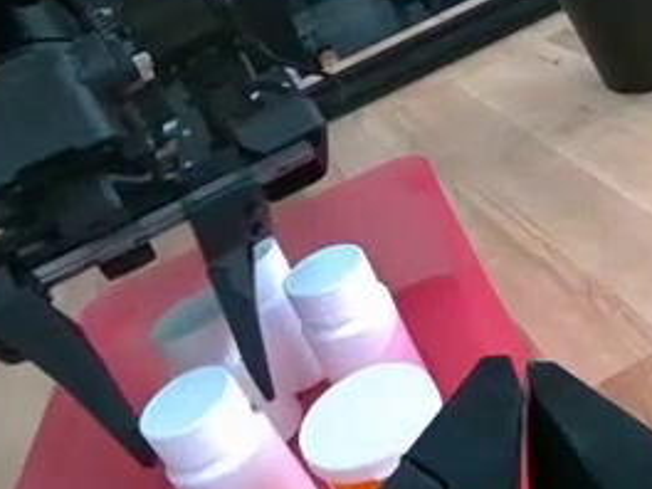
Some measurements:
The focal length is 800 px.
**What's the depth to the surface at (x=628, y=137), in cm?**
46.4

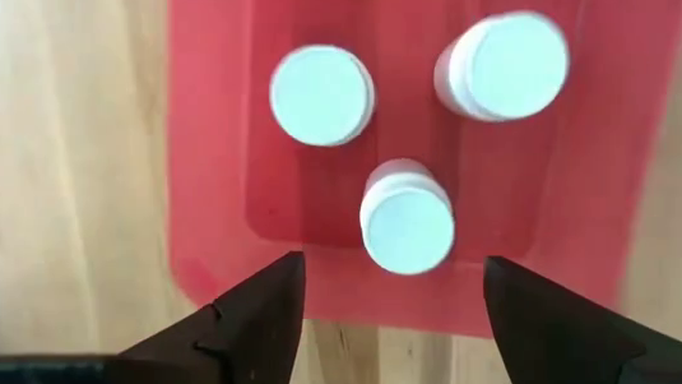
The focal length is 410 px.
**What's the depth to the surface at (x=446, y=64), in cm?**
17.5

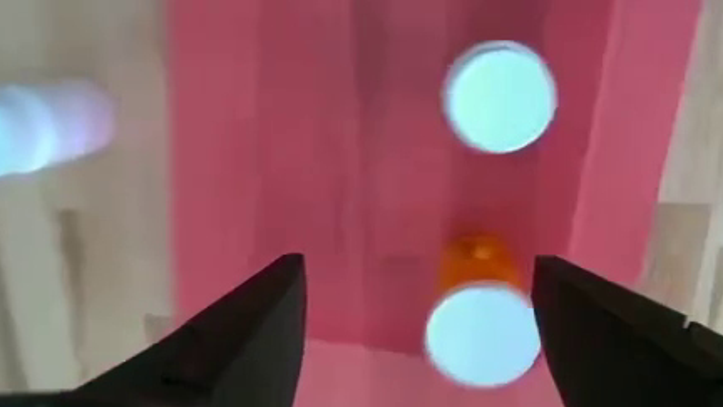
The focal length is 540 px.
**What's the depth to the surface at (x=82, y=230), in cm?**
31.4

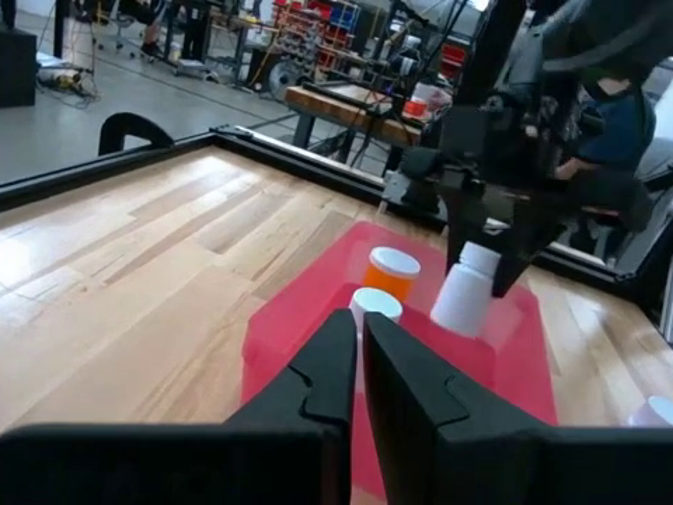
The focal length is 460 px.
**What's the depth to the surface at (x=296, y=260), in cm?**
49.6

